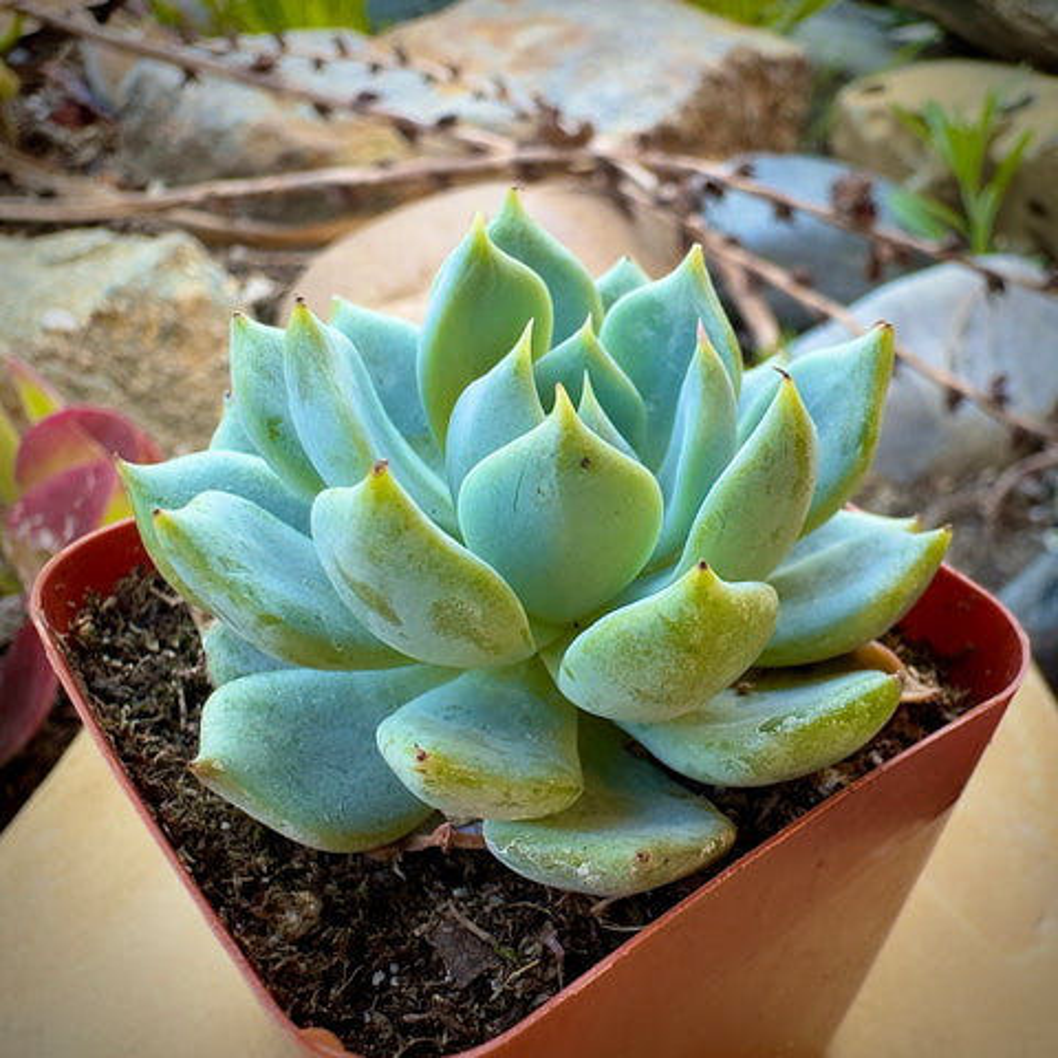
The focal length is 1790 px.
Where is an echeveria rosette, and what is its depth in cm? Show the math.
Pixel: (534, 563)
Opposite edges: (170, 576), (944, 549)
Apparent span = √((944 − 170)² + (576 − 549)²) = 774 px
Real span ≈ 7.6 cm
Depth = focal length × real span / apparent span = 1790 × 7.6 / 774 = 17.6 cm
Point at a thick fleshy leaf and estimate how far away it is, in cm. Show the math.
Pixel: (774, 726)
Opposite edges: (651, 752), (898, 697)
Apparent span = √((898 − 651)² + (752 − 697)²) = 253 px
Real span ≈ 2.4 cm
Depth = focal length × real span / apparent span = 1790 × 2.4 / 253 = 17.0 cm
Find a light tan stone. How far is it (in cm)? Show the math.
Pixel: (446, 221)
Opposite edges: (296, 283), (671, 221)
Apparent span = √((671 − 296)² + (283 − 221)²) = 380 px
Real span ≈ 7.9 cm
Depth = focal length × real span / apparent span = 1790 × 7.9 / 380 = 37.2 cm
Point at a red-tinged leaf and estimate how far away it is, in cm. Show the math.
Pixel: (78, 444)
Opposite edges: (16, 457), (144, 433)
Apparent span = √((144 − 16)² + (457 − 433)²) = 130 px
Real span ≈ 1.7 cm
Depth = focal length × real span / apparent span = 1790 × 1.7 / 130 = 23.4 cm
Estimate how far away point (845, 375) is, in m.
0.183
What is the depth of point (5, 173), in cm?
44.9
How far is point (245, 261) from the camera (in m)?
0.432
